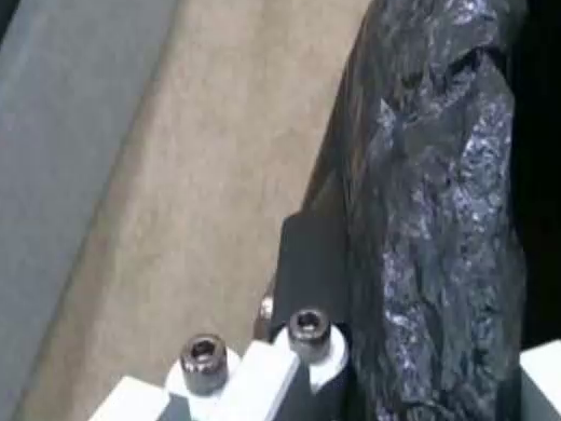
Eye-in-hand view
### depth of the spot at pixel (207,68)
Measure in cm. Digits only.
67.1

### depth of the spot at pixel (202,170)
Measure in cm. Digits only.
60.5

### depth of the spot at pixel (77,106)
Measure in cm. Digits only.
54.9

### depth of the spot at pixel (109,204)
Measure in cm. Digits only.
61.0

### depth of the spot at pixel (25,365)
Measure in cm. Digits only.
52.7

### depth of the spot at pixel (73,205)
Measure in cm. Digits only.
56.3

